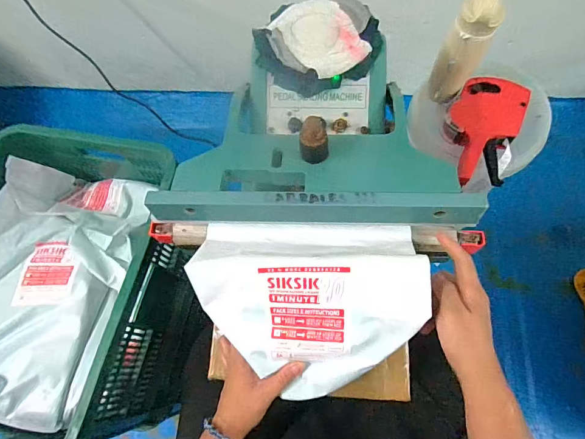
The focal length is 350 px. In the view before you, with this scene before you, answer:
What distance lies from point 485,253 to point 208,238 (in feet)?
3.152

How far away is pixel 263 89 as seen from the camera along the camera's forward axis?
18.17 inches

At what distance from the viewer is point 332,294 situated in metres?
0.360

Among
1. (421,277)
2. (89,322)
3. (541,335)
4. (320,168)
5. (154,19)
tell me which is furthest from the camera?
(154,19)

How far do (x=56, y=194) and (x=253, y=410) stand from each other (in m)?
0.657

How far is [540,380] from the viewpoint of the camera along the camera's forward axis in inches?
37.14

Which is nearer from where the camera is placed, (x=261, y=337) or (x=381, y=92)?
(x=261, y=337)

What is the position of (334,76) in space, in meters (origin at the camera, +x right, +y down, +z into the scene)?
(0.054, -0.175, 0.437)

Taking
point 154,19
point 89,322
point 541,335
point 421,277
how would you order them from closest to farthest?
1. point 421,277
2. point 89,322
3. point 541,335
4. point 154,19

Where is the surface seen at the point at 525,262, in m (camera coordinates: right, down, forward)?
(0.726, 0.135, 1.033)

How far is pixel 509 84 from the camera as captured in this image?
2.093 feet

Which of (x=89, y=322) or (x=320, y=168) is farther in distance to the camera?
(x=89, y=322)

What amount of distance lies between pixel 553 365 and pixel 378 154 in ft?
3.244

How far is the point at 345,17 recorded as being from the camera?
1.452 feet

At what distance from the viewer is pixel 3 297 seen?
628mm

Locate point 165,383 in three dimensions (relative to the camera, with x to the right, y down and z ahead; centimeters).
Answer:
(-26.1, 34.1, 71.9)

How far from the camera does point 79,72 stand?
1.453 meters

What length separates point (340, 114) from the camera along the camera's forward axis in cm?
45.3

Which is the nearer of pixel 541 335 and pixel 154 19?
pixel 541 335

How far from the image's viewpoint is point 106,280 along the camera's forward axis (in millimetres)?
653

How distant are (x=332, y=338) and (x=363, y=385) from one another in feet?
0.497

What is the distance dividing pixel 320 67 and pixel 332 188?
0.536 feet

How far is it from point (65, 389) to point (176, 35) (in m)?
1.106
